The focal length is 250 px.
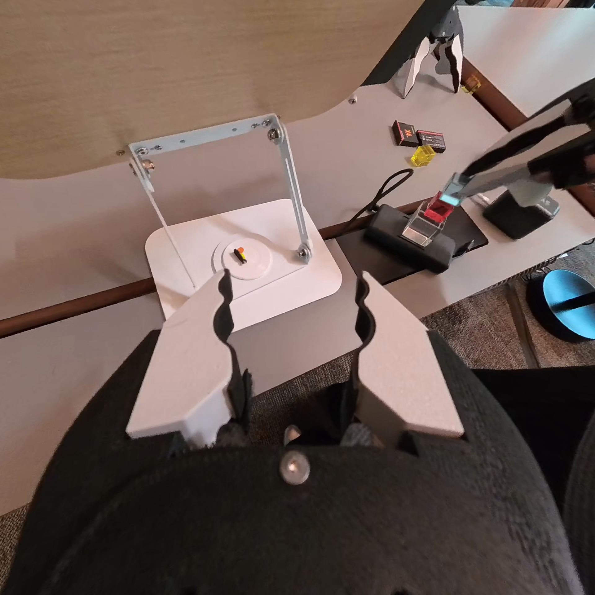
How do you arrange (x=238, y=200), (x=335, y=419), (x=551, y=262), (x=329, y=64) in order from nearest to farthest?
(x=329, y=64) < (x=238, y=200) < (x=335, y=419) < (x=551, y=262)

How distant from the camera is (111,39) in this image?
128 mm

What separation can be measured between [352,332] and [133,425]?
0.921ft

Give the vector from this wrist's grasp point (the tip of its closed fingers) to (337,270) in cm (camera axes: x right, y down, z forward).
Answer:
(5.5, -2.3, 19.6)

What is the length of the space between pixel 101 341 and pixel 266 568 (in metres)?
0.310

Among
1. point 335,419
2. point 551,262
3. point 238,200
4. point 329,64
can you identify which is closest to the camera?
point 329,64

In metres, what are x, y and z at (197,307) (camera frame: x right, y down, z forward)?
(-0.040, 0.004, 0.101)

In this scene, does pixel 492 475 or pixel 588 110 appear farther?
pixel 588 110

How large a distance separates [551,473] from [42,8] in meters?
0.342

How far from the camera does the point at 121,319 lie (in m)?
0.281

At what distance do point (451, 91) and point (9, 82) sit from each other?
79.6 centimetres

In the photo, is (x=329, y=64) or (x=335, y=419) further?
(x=335, y=419)

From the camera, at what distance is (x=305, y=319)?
315 mm

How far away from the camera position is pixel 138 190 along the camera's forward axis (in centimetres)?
34.9

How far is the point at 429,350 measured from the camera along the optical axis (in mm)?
83

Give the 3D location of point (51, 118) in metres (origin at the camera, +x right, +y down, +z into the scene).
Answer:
(-0.152, -0.111, 0.154)

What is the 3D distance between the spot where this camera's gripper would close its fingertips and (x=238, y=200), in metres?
0.269

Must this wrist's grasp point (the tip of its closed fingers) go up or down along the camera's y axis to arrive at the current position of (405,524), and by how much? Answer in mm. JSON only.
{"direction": "down", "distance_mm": 54}

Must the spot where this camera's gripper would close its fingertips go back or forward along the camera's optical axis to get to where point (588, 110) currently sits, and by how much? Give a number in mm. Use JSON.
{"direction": "forward", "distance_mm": 69}

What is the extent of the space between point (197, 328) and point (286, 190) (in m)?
0.353

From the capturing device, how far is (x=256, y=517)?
0.044 m

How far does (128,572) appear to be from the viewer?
0.038m

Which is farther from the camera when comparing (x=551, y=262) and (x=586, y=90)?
(x=551, y=262)

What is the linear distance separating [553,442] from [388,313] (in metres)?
0.160

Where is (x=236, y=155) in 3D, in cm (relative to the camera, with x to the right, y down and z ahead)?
(-9.8, -23.0, 40.5)

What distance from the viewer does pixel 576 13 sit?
2.949 ft

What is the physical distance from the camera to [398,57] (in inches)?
10.30
